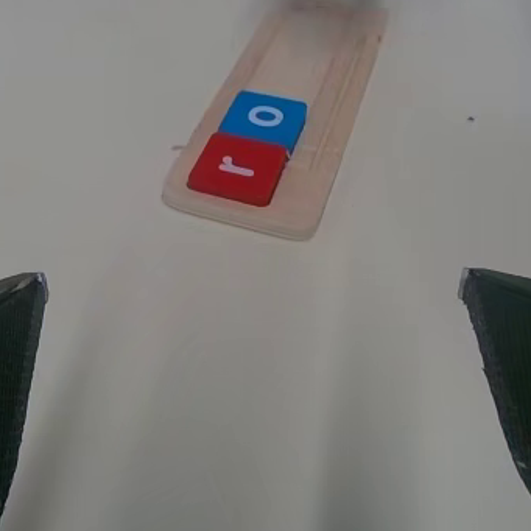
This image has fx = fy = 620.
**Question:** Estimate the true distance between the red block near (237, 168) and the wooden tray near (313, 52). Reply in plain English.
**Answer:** About 9.5 cm apart.

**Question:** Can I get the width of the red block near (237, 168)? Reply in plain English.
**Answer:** Maybe 3.1 cm.

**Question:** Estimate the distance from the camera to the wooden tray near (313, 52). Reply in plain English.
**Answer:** 28.1 cm or so.

